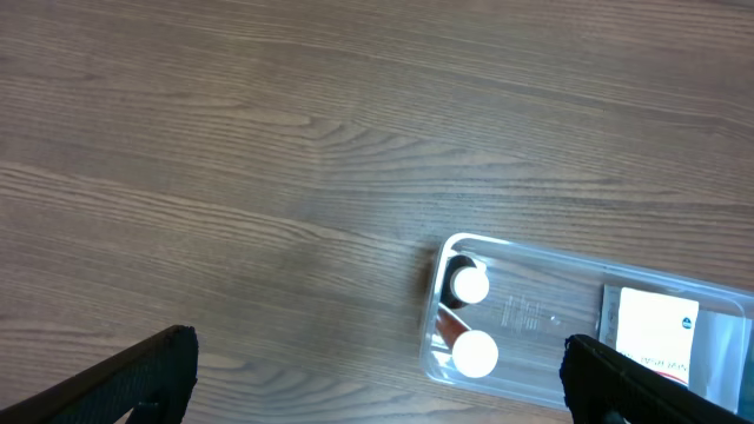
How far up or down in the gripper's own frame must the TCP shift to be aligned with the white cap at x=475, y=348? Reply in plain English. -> The gripper should go 14.5 cm down.
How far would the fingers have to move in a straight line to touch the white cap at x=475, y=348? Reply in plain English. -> 21.6 cm away.
